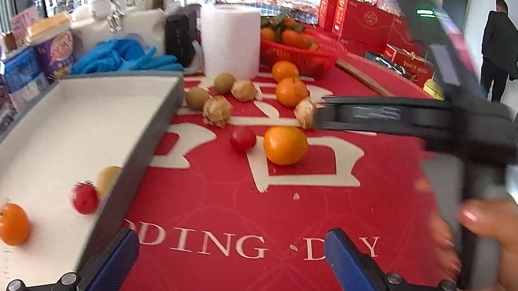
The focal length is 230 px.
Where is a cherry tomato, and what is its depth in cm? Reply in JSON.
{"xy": [243, 139], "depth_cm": 18.9}
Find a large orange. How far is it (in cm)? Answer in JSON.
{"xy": [290, 91], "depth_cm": 23.5}
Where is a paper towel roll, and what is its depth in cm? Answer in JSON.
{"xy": [231, 39], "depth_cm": 24.9}
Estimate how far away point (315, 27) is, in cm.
126.4
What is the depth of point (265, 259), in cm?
13.6
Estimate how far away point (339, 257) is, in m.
0.090
